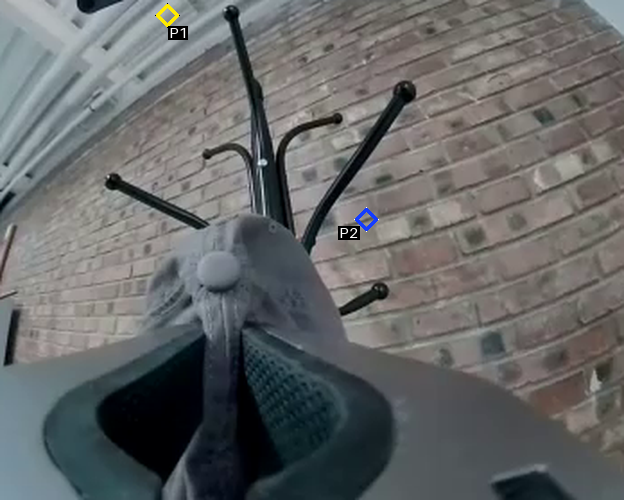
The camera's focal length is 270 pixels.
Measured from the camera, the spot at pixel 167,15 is 71 centimeters away.
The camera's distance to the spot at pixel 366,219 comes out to 56 centimeters.
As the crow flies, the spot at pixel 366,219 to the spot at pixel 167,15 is 109 centimeters.
